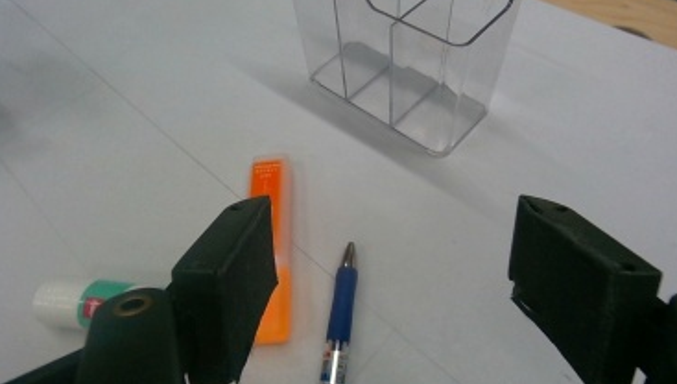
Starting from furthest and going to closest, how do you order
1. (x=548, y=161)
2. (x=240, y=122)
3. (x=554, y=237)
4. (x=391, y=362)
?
1. (x=240, y=122)
2. (x=548, y=161)
3. (x=391, y=362)
4. (x=554, y=237)

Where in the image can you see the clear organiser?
[419, 63]

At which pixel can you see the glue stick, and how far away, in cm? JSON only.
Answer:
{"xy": [80, 303], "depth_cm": 20.2}

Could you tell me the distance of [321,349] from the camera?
7.91 inches

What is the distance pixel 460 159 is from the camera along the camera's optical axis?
256 millimetres

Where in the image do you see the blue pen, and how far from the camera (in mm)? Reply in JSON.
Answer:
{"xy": [336, 324], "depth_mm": 197}

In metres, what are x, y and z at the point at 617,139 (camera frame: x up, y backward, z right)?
(0.034, -0.252, 0.182)

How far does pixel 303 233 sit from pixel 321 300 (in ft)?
0.139

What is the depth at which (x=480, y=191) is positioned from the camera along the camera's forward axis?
0.792ft

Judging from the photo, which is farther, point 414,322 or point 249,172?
point 249,172

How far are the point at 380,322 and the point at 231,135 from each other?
0.548 feet

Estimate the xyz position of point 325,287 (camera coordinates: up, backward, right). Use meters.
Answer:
(-0.052, -0.219, -0.007)

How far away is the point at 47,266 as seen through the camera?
246 mm

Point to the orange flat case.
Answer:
(281, 300)

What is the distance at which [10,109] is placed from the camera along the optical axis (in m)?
0.328

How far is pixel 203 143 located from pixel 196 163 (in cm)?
1.8

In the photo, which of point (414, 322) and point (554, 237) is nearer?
point (554, 237)

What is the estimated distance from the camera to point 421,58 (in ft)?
0.690

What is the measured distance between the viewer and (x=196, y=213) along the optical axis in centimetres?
25.5

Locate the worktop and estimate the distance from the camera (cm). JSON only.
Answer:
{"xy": [106, 119], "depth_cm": 31.2}

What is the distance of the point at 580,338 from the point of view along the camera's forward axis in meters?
0.071

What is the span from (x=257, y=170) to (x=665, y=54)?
312 millimetres
